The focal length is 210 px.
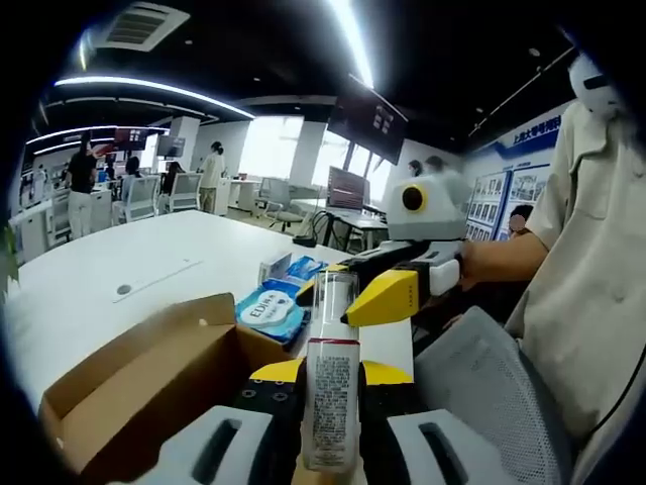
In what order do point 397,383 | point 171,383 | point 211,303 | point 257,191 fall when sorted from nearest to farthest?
point 397,383 → point 171,383 → point 211,303 → point 257,191

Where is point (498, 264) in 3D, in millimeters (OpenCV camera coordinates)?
(206, 2, 207)

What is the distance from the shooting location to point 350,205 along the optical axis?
1225mm

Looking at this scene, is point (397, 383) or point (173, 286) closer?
point (397, 383)

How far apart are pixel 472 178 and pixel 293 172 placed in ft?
11.701

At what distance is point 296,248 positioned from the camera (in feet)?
2.602

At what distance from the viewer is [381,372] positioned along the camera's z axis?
0.297 feet

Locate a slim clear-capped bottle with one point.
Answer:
(330, 400)

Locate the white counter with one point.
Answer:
(121, 263)

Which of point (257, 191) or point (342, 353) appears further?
point (257, 191)

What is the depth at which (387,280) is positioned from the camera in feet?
0.376

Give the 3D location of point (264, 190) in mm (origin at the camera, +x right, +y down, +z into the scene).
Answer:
(-1360, -1446, 3932)

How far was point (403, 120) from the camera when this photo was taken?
106.1 cm

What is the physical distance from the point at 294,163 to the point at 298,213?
192.2 cm

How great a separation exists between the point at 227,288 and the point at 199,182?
9.185 feet

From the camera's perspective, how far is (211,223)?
0.847m

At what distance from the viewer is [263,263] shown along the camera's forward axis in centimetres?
46.0

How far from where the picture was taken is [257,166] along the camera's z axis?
14.184ft

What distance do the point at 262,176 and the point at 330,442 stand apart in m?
4.994
